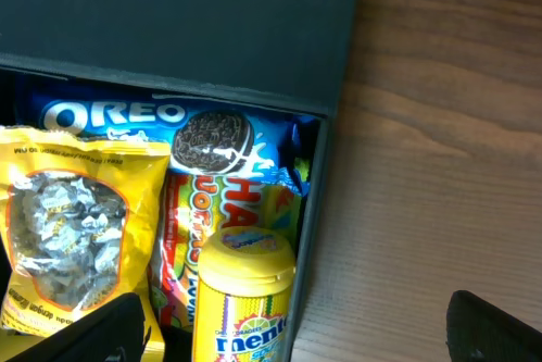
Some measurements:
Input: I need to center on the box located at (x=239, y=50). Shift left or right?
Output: left
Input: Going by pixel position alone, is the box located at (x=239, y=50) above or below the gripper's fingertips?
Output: above
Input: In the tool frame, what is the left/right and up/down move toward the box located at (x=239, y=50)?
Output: left: 2.2 cm and up: 6.3 cm
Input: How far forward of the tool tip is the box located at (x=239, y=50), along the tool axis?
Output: 8.7 cm
